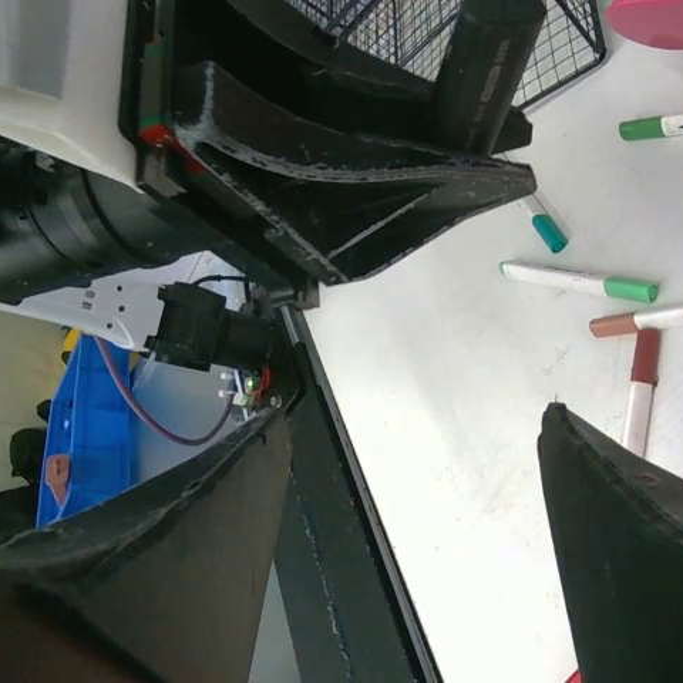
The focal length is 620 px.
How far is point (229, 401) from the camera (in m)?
0.731
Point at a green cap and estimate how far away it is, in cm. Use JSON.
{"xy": [633, 290], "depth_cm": 35.9}
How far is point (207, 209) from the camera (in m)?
0.177
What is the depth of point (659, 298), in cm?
35.5
